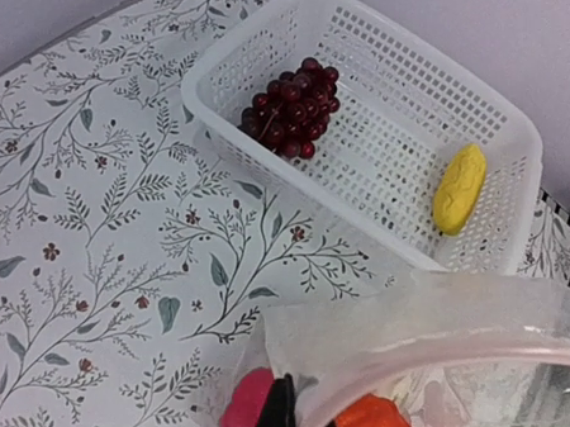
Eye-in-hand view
what depth is the point at (480, 243) at
I need it in meters. Answer in JSON. -> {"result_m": 0.417}
what depth is the point at (393, 67) at
I need it in meters. Answer in JSON. -> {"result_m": 0.495}
what depth is the point at (231, 312) at
I need it in meters. Answer in JSON. -> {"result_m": 0.387}
what depth is the point at (281, 394) at
I need it in meters. Answer in JSON. -> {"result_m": 0.086}
what depth is the point at (137, 366) at
I need it in meters. Answer in JSON. -> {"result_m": 0.345}
